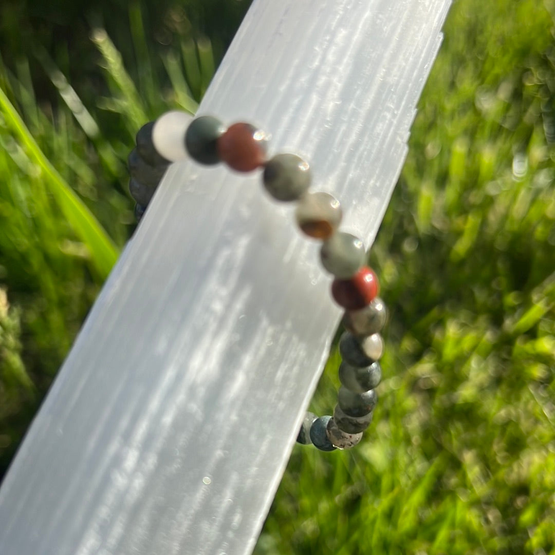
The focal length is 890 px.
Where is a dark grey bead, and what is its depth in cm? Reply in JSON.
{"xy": [287, 177], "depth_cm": 14.1}
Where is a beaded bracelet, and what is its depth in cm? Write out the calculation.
Position in the image: (314, 225)
Edge pixels: (175, 111), (375, 405)
Size in the image = sqrt((375 - 175)^2 + (405 - 111)^2) = 356 px
True size ≈ 6.0 cm
Distance = focal length * true size / size in the image = 890 * 6.0 / 356 = 15.0 cm
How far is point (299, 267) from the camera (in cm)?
14.8
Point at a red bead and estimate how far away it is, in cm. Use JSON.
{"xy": [242, 147], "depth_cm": 14.1}
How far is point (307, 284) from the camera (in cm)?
14.9
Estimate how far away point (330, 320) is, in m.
0.152
